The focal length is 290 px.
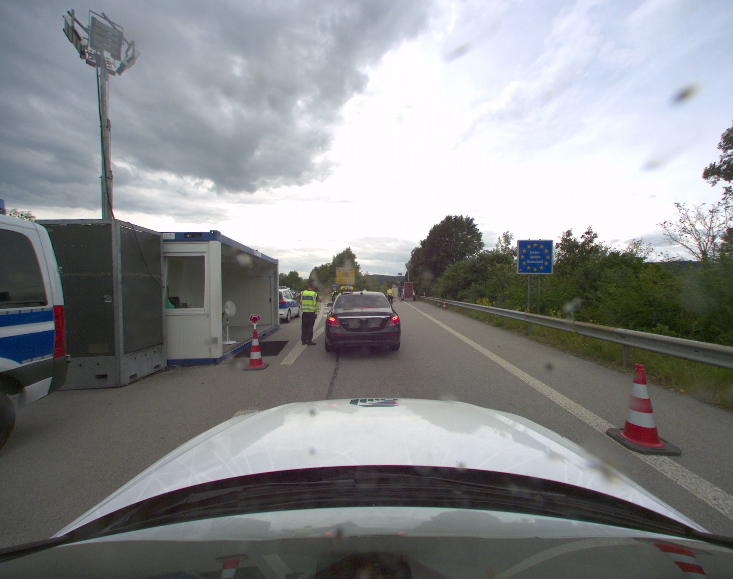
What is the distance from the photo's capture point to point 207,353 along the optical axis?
6260 mm

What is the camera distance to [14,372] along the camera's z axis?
9.84 feet

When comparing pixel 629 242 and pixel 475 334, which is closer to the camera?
pixel 475 334

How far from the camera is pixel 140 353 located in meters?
5.26

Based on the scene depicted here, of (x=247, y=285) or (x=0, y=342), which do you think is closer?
(x=0, y=342)

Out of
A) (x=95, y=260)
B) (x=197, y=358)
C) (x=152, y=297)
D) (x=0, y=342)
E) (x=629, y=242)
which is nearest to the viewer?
(x=0, y=342)

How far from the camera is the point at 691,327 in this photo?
20.0ft

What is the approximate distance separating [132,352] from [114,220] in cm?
235

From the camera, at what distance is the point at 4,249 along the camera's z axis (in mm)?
2855

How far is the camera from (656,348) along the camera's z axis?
4.87m

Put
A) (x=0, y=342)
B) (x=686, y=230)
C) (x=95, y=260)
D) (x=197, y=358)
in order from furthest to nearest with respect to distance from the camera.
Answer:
(x=686, y=230) → (x=197, y=358) → (x=95, y=260) → (x=0, y=342)

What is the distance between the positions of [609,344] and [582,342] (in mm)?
679

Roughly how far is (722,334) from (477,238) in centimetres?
3675

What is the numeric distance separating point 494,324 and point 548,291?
14.8ft

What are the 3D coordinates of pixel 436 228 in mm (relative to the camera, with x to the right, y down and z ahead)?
(9978, -8549, 41296)

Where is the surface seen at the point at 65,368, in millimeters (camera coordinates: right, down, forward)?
(-3340, 870, 3308)

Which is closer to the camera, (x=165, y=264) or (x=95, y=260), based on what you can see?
(x=95, y=260)

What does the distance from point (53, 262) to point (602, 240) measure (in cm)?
1838

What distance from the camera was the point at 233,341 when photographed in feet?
26.1

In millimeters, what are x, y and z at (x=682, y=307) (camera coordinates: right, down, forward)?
(8438, 477, 7708)

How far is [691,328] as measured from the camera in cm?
609

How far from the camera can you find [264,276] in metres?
12.2

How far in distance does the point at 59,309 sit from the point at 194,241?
10.3ft
